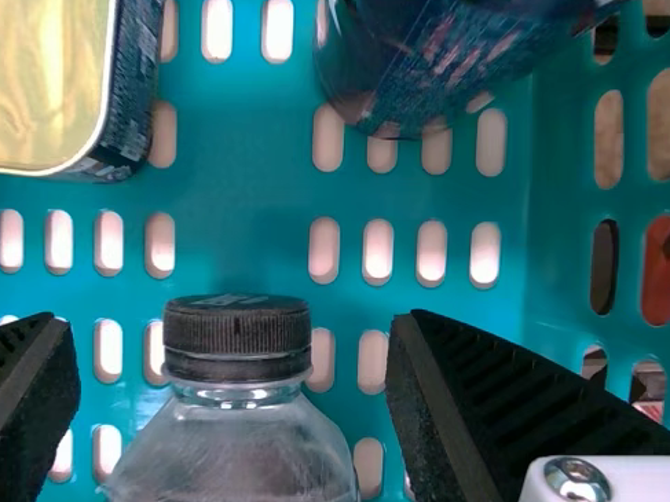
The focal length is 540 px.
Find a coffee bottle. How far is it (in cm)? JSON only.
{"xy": [238, 468], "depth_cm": 12.4}
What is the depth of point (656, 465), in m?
0.067
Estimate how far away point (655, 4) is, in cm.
13.2
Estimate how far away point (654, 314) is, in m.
0.131
